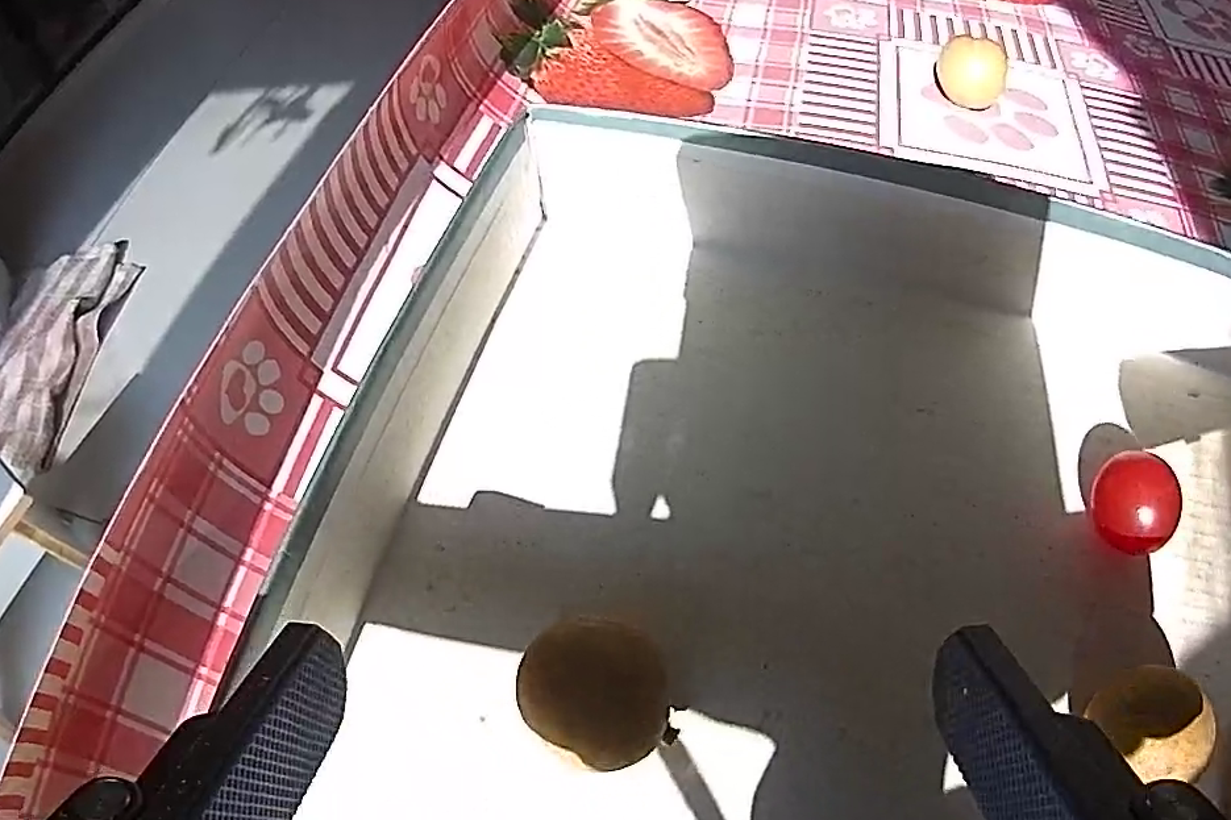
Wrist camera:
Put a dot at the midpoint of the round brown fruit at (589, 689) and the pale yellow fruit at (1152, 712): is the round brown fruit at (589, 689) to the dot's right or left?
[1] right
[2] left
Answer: [2] left
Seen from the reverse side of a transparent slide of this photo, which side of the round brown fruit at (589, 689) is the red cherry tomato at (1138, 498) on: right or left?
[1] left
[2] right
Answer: [1] left
